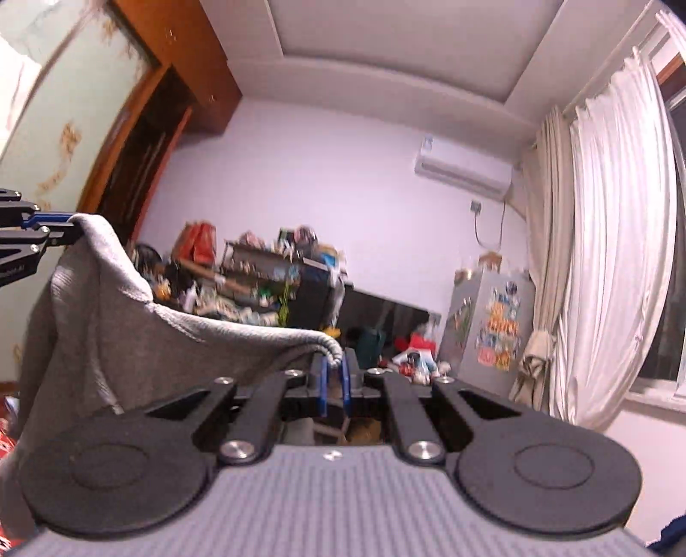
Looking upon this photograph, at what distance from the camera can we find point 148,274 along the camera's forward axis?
214.9cm

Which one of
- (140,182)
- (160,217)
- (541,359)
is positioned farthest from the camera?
(160,217)

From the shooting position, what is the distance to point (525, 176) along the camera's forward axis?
2104mm

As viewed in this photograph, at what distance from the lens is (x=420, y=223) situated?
7.715ft

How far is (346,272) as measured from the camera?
223.5 centimetres

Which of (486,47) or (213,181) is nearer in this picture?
(486,47)

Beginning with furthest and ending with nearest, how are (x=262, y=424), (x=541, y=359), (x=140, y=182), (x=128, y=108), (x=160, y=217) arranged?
(x=160, y=217) > (x=140, y=182) > (x=128, y=108) > (x=541, y=359) > (x=262, y=424)

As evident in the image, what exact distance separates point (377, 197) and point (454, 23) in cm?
145.1

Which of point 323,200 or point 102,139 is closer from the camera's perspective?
point 102,139

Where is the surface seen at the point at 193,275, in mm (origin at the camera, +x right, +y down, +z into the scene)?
(-997, -34, 2153)

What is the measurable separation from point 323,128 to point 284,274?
133.3cm

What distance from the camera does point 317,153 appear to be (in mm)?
2500

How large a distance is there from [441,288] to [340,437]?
1.279 m

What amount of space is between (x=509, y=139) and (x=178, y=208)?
285.1 cm

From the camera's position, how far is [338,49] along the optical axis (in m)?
1.927

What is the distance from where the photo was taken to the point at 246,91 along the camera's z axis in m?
2.600

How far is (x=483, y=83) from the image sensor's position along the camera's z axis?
1.788m

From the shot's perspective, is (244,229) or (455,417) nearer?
(455,417)

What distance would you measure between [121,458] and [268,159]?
2731mm

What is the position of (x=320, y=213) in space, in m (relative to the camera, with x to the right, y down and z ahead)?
(-0.082, -0.507, 2.398)

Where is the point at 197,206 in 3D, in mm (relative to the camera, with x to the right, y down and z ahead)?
(-1118, -613, 2451)

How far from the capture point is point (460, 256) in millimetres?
2292

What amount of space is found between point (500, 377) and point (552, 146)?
1.529 m
